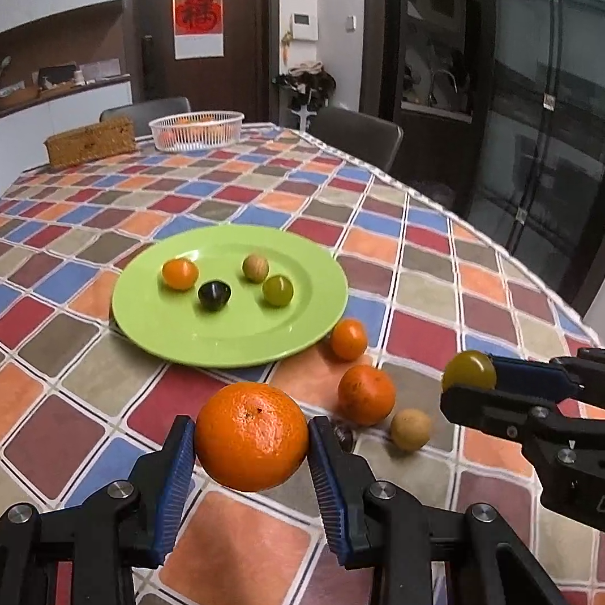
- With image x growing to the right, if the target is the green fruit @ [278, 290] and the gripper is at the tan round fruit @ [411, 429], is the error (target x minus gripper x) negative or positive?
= negative
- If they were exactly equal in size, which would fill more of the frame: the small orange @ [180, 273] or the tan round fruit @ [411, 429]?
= the tan round fruit
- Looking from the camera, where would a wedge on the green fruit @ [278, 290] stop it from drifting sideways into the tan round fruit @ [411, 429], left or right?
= right
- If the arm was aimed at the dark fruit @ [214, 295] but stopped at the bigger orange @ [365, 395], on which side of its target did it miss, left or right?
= right
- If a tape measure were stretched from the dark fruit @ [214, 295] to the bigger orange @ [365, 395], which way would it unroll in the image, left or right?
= right
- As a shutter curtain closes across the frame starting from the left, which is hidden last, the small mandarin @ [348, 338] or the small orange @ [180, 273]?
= the small mandarin
